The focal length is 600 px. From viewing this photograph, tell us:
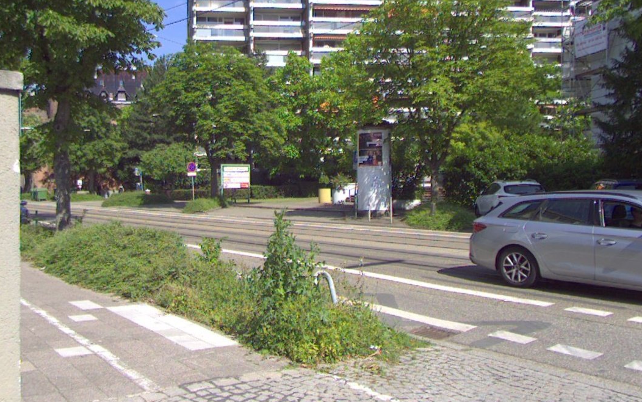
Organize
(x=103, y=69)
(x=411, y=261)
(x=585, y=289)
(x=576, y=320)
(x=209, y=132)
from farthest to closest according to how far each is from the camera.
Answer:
(x=209, y=132), (x=103, y=69), (x=411, y=261), (x=585, y=289), (x=576, y=320)

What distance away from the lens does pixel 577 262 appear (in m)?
9.13

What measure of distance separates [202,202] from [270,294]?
102 feet

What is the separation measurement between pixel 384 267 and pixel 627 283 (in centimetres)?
389

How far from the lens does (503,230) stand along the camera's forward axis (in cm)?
990

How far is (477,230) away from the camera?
33.4 ft

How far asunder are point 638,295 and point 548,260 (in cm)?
125

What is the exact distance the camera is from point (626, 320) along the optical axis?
7436mm

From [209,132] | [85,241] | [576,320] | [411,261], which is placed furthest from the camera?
[209,132]

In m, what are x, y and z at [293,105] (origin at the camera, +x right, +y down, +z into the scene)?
(-2.47, -7.99, 52.48)

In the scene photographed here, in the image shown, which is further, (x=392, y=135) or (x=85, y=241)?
(x=392, y=135)

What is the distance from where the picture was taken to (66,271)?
9.49m

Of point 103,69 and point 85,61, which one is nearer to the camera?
point 85,61

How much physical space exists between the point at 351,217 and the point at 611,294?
1697cm

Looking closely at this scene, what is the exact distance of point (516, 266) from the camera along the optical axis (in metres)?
9.83

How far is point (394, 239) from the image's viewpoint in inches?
639

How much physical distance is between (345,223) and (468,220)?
11.7 m

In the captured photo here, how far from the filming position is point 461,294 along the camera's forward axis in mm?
9034

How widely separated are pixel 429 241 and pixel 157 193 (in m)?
40.0

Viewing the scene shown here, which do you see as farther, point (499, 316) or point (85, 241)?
point (85, 241)

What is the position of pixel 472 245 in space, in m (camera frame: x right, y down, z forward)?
(2.42, 0.69, 10.35)

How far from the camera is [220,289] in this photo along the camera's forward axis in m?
7.78

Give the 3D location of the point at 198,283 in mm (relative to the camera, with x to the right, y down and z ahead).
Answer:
(-1629, 1053, 7816)
